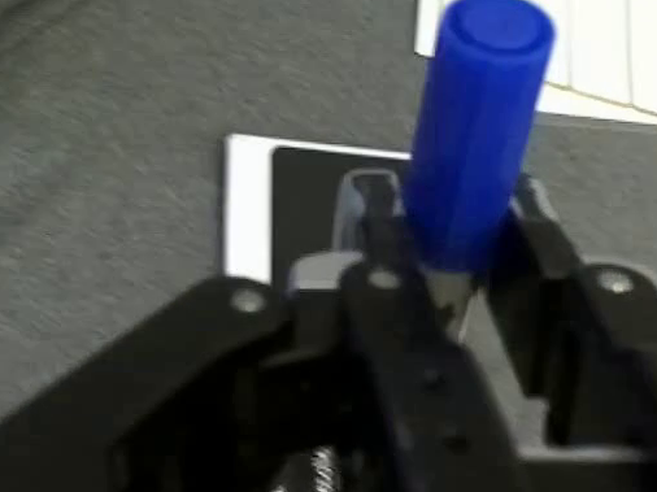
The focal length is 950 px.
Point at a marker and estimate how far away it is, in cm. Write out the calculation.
Location: (481, 122)
Opposite edges: (418, 117), (526, 146)
Apparent span = sqrt((526 - 418)^2 + (146 - 117)^2) = 112 px
Real span: about 1.7 cm
Distance from the camera = focal length * real span / apparent span = 950 * 1.7 / 112 = 14.4 cm
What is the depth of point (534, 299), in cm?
14.1
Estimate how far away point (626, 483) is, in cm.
9.3
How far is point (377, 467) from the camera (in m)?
0.09
